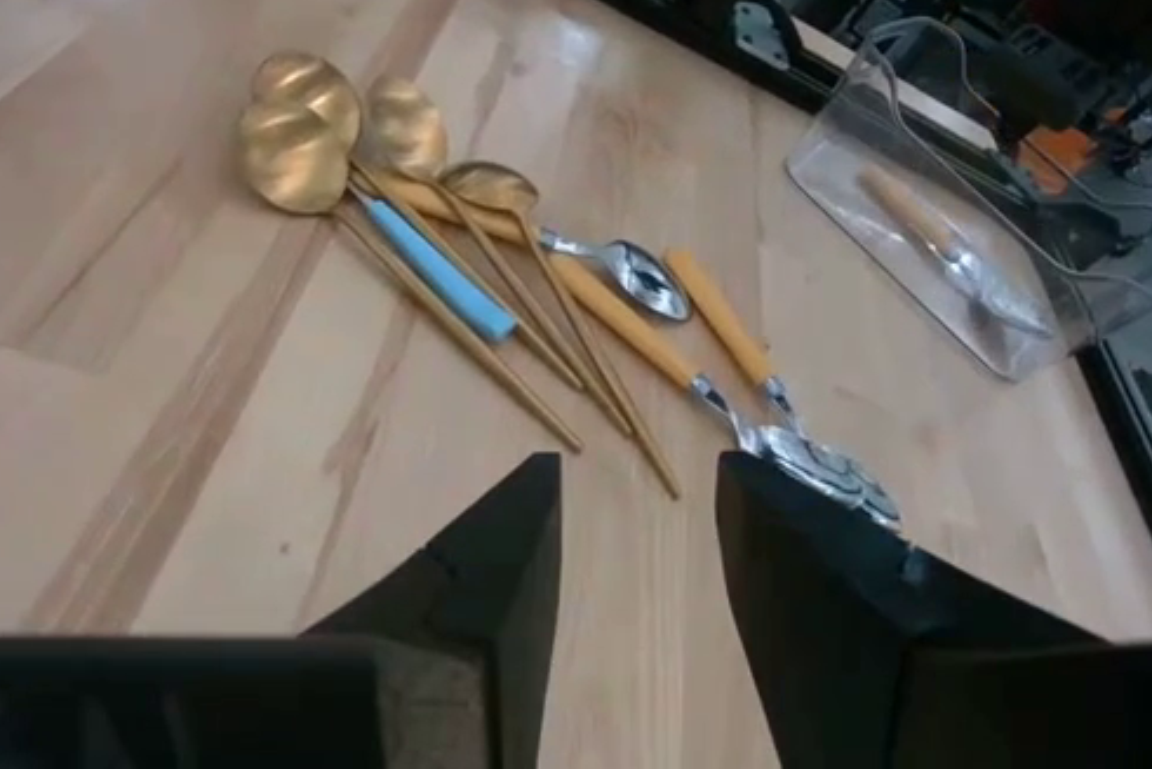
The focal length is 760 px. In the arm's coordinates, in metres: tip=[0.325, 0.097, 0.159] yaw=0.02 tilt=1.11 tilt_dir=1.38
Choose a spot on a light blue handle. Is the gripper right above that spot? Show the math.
Light blue handle: at (473, 306)
Going straight down, the gripper lands at: (388, 745)
Offset right in the image ≈ 0.010 m
Offset up in the image ≈ 0.178 m
Image right, in the arm's axes = (cos(yaw), sin(yaw)) = (cos(0.02), sin(0.02)) = (1.000, 0.020)
Image up, in the arm's axes = (-sin(yaw), cos(yaw)) = (-0.020, 1.000)
Move = offset right × image right + offset up × image up = 0.010 × (1.000, 0.020) + 0.178 × (-0.020, 1.000) = (0.006, 0.178) m
Target = tip + move = (0.325, 0.097) + (0.006, 0.178) = (0.331, 0.275) m
Distance to move = √(0.006² + 0.178²) = 0.178 m
Lined up (within 0.02 m)? 0.178 ≥ 0.02, so no
